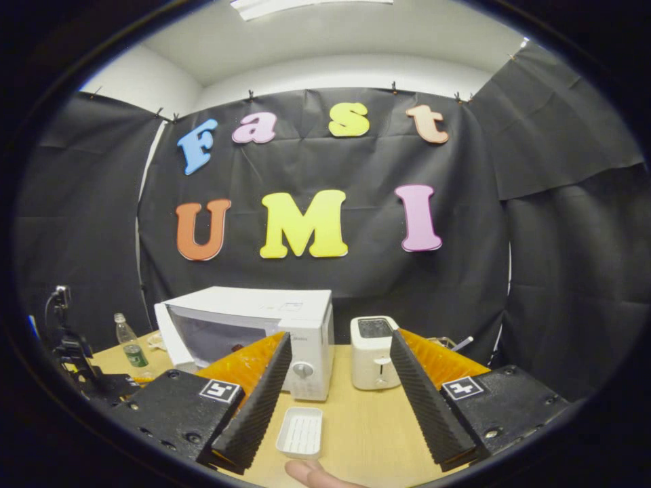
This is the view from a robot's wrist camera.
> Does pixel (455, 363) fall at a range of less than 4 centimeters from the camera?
No
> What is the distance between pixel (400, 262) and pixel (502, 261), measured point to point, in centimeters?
~49.5 centimeters
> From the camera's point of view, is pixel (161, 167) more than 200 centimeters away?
No
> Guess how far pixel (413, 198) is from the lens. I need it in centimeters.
~82.4 centimeters
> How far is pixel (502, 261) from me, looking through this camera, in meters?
~0.719 meters
